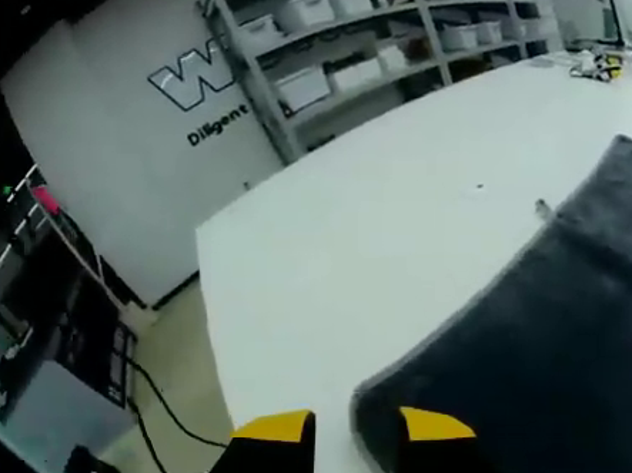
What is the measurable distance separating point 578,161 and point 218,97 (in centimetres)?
239.1

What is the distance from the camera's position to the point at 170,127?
2.073 metres

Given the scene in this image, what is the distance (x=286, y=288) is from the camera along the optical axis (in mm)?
442

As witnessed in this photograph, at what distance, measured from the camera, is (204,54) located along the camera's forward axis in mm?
1990

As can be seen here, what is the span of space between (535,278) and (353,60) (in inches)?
111.18

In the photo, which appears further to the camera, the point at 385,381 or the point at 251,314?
the point at 251,314

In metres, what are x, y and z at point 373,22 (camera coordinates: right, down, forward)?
(0.478, -2.150, 2.407)

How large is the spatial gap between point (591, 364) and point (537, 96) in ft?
2.835

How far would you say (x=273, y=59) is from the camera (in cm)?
222.9

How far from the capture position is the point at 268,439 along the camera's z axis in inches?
2.95

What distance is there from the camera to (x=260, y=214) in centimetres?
71.3

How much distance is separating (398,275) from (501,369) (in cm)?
17.7

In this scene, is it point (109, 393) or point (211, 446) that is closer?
point (211, 446)

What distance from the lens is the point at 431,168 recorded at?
0.539m

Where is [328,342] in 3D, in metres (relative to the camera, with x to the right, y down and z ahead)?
(0.013, 0.119, 0.327)

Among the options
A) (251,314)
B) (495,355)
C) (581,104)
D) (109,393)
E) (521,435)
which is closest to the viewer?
(521,435)

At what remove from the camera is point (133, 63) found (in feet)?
5.731

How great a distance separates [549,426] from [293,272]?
394 millimetres

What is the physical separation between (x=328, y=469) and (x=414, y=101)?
1103 mm

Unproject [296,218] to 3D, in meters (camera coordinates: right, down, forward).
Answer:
(-0.040, -0.036, 0.607)

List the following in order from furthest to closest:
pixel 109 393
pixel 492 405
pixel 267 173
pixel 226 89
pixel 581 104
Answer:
pixel 267 173 → pixel 226 89 → pixel 109 393 → pixel 581 104 → pixel 492 405

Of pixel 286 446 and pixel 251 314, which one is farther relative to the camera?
pixel 251 314

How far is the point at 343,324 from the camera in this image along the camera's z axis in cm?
33.9
